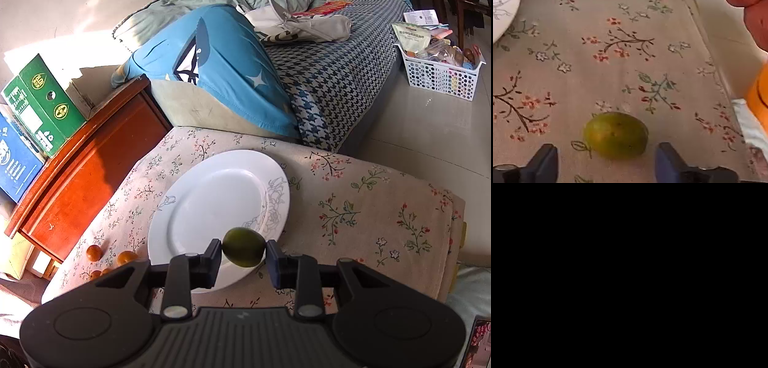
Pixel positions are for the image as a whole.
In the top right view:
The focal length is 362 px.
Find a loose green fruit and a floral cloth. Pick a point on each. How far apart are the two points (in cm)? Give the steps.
Loose green fruit: at (616, 134), depth ≈ 19.6 cm
Floral cloth: at (560, 70), depth ≈ 24.9 cm
Gap across the image ≈ 5.2 cm
Depth gap = 24.9 - 19.6 = 5.3 cm
Straight-line distance = sqrt(gap across the image^2 + depth gap^2) = sqrt(5.2^2 + 5.3^2) = 7.4 cm
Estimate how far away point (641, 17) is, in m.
0.32
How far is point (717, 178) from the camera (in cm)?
9.3
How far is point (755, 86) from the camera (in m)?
0.71
